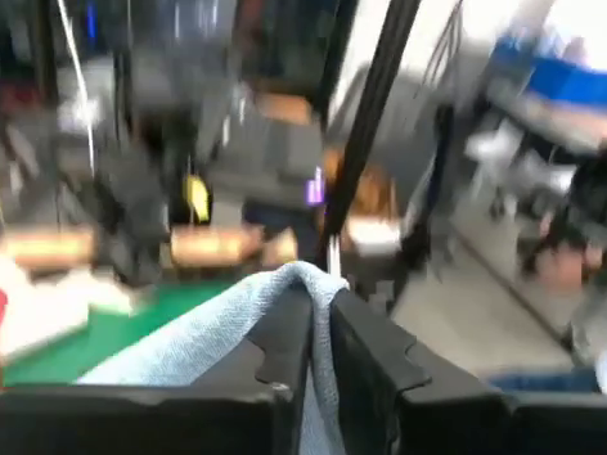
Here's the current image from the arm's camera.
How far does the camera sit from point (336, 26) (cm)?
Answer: Maybe 309.8cm.
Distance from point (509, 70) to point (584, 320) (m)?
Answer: ~1.282m
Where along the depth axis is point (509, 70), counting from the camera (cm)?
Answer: Depth: 214.1cm.
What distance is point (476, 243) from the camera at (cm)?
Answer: Point (476, 243) sits about 285.7cm away.
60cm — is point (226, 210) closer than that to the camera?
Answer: no
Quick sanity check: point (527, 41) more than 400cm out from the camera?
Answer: no
